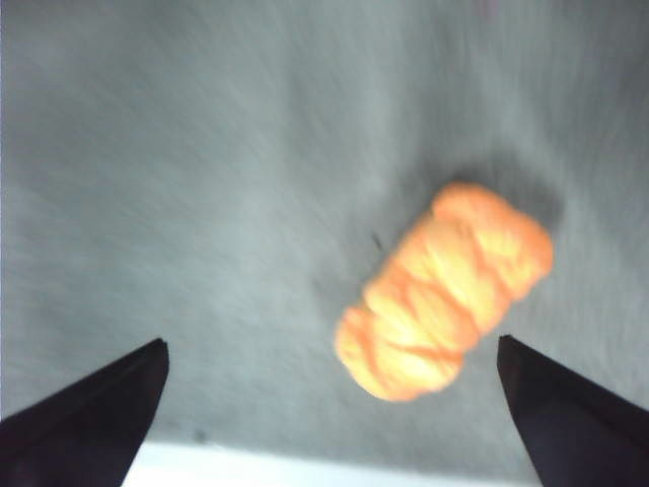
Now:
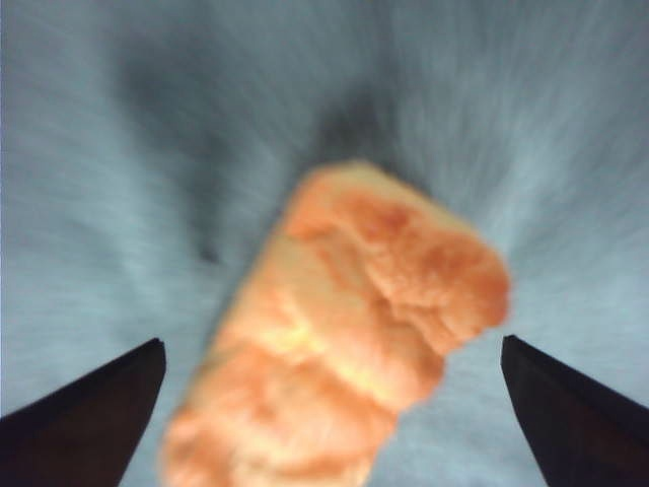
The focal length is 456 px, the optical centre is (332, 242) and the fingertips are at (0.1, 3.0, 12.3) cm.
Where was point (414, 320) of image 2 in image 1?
[497, 265]
